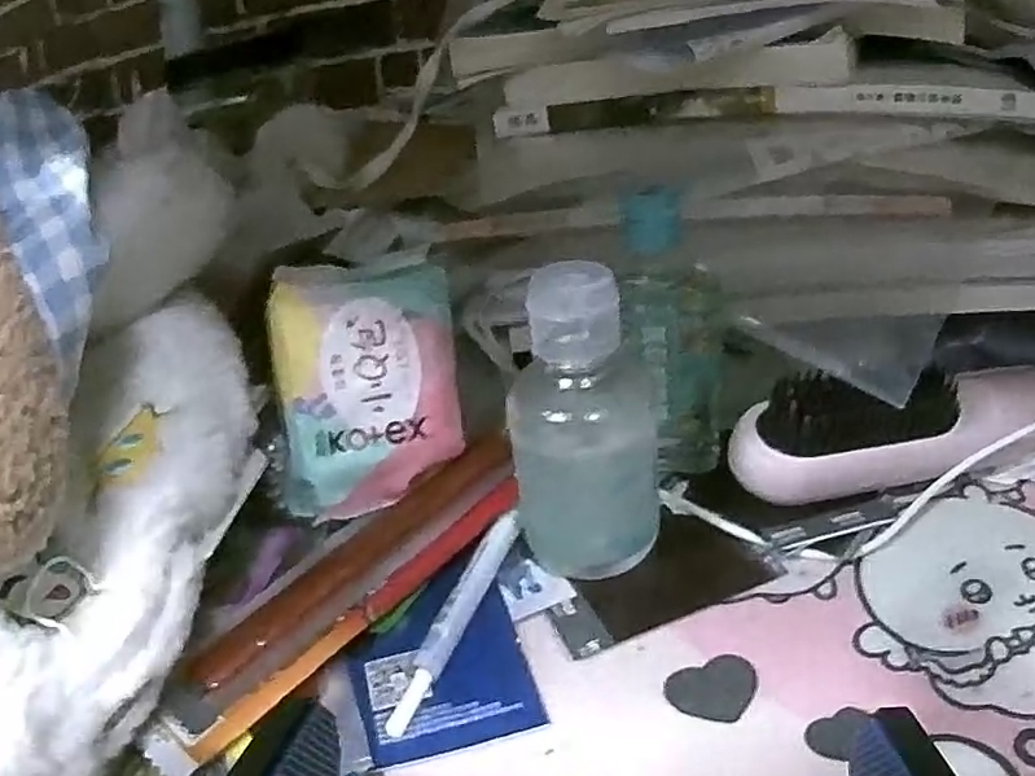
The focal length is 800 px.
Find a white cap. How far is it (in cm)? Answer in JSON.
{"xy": [574, 299], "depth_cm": 22.5}
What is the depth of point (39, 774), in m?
0.16
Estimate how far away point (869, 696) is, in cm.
23.6
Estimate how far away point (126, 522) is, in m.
0.20
